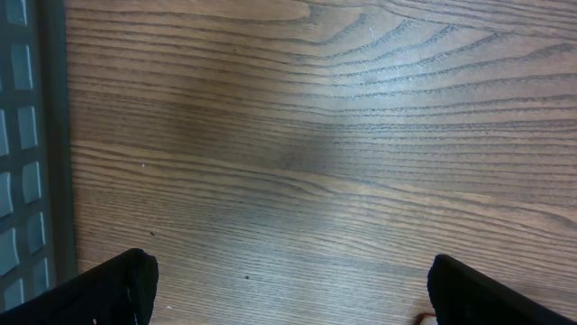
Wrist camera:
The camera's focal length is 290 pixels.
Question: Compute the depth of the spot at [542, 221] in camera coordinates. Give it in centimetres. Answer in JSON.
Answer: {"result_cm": 23.8}

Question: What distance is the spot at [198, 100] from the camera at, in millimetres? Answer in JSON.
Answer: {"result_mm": 225}

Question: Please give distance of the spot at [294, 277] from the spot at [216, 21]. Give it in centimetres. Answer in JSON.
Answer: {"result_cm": 21.7}

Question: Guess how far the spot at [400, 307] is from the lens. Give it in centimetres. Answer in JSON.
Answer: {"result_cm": 26.4}

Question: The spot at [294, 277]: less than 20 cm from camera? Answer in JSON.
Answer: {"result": false}

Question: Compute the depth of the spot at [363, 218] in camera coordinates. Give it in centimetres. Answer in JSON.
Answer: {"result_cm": 24.3}

